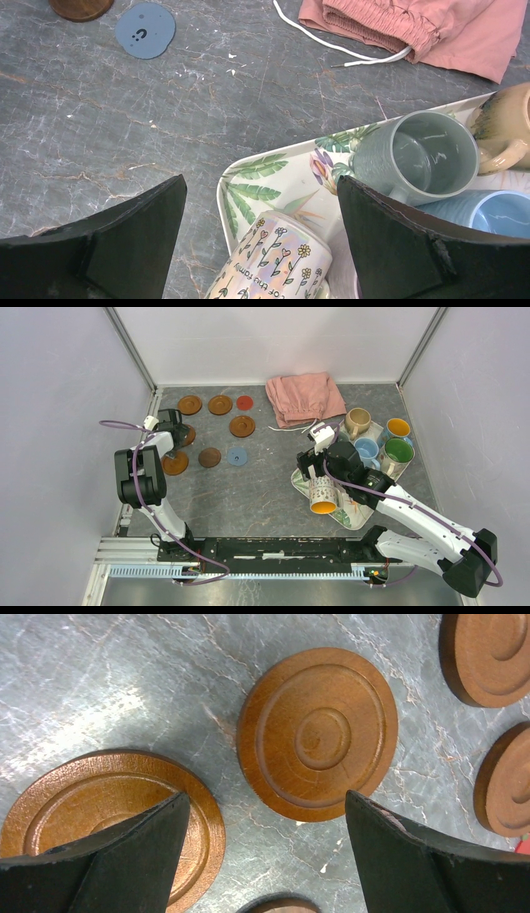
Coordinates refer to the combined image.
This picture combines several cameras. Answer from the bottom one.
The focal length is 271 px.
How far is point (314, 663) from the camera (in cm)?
15.7
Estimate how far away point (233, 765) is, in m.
0.17
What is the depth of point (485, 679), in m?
0.20
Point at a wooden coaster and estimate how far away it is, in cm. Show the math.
Pixel: (317, 734)
Endpoints: (250, 783), (386, 682)
Apparent size = sqrt((386 - 250)**2 + (783 - 682)**2) = 169 px
Physical size ~ 10.8 cm
Depth = focal length * physical size / apparent size = 271 * 10.8 / 169 = 17.3 cm
